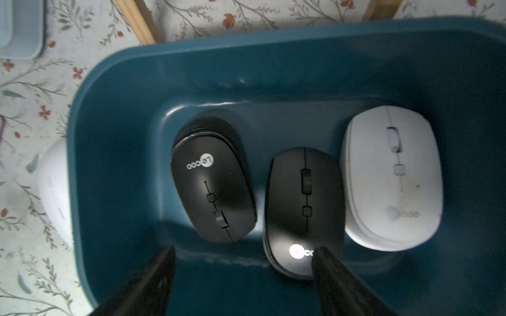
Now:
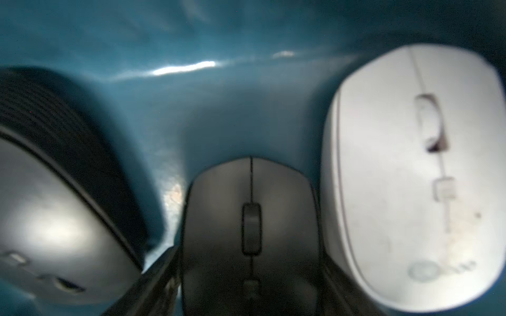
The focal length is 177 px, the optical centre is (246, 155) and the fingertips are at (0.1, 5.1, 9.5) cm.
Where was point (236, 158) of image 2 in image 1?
[297, 147]
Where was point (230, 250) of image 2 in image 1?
[295, 191]
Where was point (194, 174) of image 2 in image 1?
[275, 154]
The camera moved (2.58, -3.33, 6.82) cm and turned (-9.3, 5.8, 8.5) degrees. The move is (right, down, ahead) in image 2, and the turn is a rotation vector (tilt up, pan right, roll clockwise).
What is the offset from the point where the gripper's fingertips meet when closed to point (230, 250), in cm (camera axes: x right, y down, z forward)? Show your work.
Same point in image 1: (295, 191)
Lens distortion: small
Corrected for the turn = (295, 191) rotated by (9.3, -5.8, -8.5) degrees = (278, 155)
Parallax in y = 155 - 250 = -95 px
Pixels from centre = 155 - 155 = 0 px
Depth = (focal length * move down - pixels from centre * move ahead) / parallax = (177 * (-3.33) - 0 * 6.82) / (-95) = (-589.41 - 0) / (-95) = -589.41 / (-95) = 6.2 cm
Right of the camera ≈ -0.6 cm
Down from the camera ≈ 3.1 cm
From the fingertips = (right, down, depth) - fingertips = (-0.6, 3.1, 6.2) - (0.1, 5.1, 9.5) = (-0.7, -2.0, -3.3) cm
Between the fingers? no
